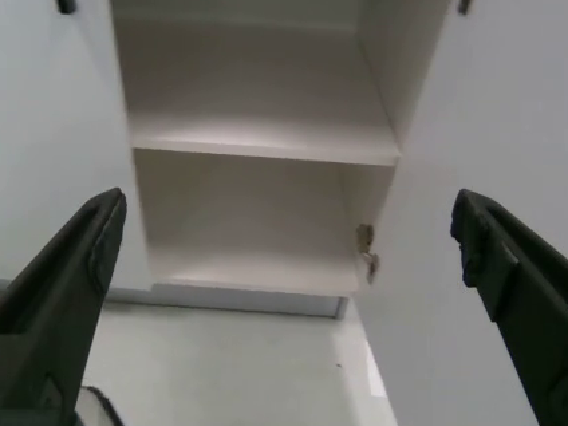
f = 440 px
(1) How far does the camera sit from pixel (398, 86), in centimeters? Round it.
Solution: 63
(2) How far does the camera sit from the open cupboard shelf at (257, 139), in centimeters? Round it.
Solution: 60
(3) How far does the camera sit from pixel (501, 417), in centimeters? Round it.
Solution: 41
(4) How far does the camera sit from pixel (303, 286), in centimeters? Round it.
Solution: 77
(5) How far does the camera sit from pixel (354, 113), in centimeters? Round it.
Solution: 67
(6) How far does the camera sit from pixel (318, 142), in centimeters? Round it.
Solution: 60
